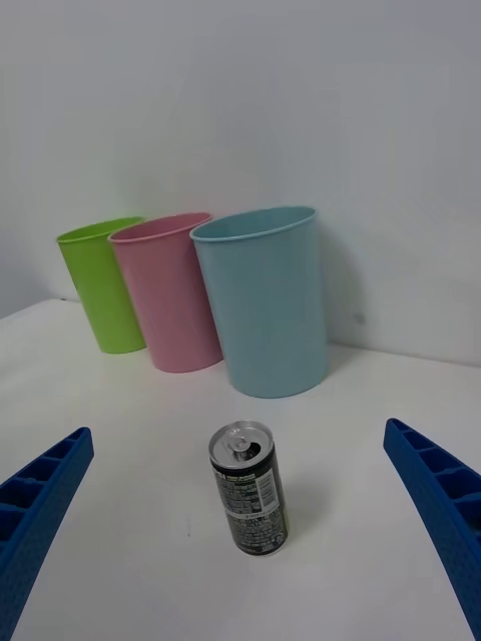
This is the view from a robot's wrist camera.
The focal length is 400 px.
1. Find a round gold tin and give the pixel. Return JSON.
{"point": null}
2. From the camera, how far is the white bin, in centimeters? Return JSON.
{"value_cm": null}
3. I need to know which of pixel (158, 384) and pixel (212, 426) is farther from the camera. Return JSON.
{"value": "pixel (158, 384)"}
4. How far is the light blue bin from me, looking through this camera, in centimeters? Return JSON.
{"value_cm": 46.3}
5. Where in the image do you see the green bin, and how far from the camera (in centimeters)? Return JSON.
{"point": [99, 283], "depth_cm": 67.7}
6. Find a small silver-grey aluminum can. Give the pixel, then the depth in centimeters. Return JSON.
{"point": [250, 487], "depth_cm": 29.5}
